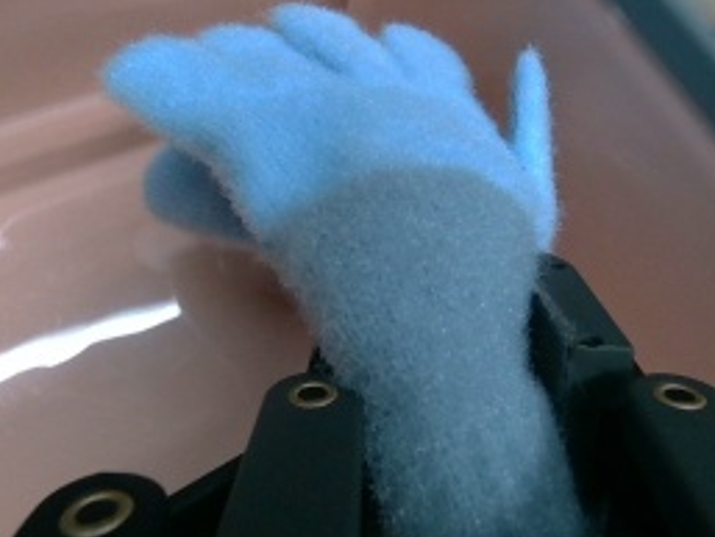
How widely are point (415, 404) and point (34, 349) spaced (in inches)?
4.70

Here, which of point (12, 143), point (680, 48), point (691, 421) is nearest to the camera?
point (691, 421)

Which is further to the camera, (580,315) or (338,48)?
(338,48)

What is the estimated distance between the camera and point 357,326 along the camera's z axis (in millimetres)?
83

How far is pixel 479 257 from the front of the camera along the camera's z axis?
0.088 m

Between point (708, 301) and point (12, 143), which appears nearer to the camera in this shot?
point (708, 301)

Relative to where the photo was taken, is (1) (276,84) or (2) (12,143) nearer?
(1) (276,84)

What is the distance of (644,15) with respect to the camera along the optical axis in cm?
11.5

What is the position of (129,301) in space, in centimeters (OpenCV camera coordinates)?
(-5.9, 0.9, 16.4)

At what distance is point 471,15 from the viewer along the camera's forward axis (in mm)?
156

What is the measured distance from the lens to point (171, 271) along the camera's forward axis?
0.168m

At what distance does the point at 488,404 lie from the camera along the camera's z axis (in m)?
0.075

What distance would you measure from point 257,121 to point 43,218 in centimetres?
9.1

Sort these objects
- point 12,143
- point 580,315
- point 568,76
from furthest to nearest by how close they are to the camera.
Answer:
point 12,143, point 568,76, point 580,315

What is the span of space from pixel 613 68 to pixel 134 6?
0.117 m

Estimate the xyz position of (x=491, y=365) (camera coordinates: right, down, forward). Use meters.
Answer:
(0.018, 0.013, 0.079)

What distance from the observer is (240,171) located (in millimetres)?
101

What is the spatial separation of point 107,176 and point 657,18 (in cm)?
14.4

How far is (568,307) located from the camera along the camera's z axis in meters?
0.086

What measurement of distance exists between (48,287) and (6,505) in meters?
0.052

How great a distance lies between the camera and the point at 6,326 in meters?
0.158

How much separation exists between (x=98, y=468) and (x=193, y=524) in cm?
9.6

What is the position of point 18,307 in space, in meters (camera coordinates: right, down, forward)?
(-0.085, 0.010, 0.160)
